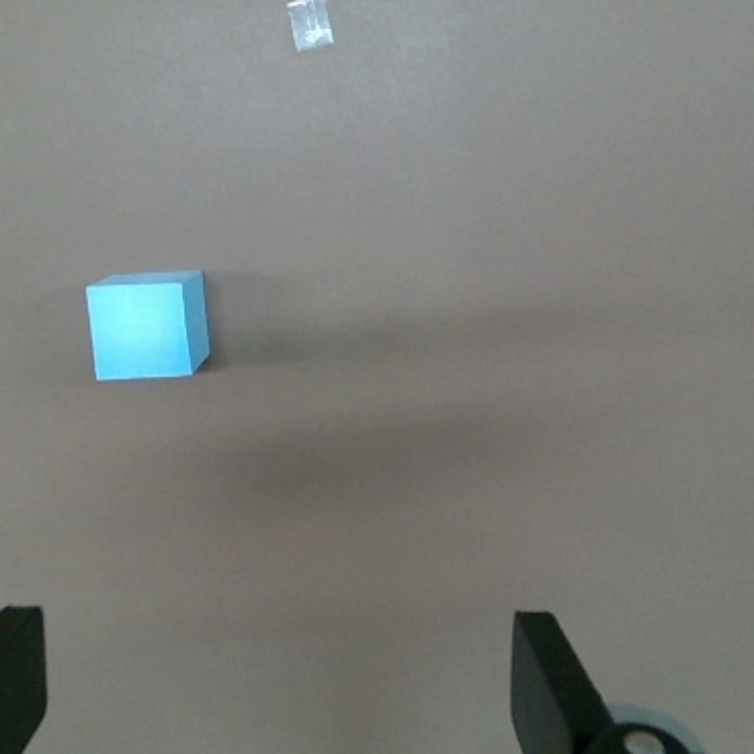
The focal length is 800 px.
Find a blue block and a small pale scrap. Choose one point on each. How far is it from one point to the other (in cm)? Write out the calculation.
Blue block: at (146, 316), depth ~ 48.5 cm
Small pale scrap: at (310, 19), depth ~ 50.0 cm
Offset in the image plane ~ 21.3 cm
Depth offset = 50.0 - 48.5 = 1.5 cm
Distance = sqrt(offset in the image plane**2 + depth offset**2) = sqrt(21.3**2 + 1.5**2) = 21.4 cm
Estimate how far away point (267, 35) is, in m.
0.503
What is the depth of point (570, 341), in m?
0.539
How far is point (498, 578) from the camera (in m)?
0.577
